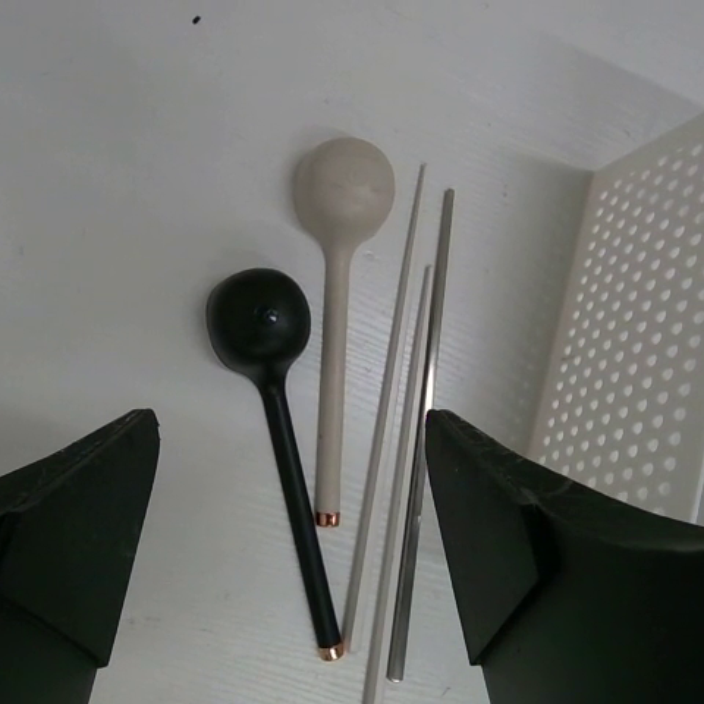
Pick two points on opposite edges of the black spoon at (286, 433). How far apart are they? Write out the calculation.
Actual span ≈ 17.4 cm
Opposite edges: (246, 272), (342, 654)
Span in the image = √((342 − 246)² + (654 − 272)²) = 394 px
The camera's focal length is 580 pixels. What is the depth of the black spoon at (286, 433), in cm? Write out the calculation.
Depth = focal length × actual span ÷ span in the image = 580 × 17.4 ÷ 394 = 25.6 cm
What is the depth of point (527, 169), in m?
0.295
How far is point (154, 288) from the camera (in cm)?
25.3
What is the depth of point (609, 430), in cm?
23.4
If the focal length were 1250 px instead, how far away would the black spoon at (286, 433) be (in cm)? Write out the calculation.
Depth = focal length × actual span ÷ span in the image = 1250 × 17.4 ÷ 394 = 55.2 cm
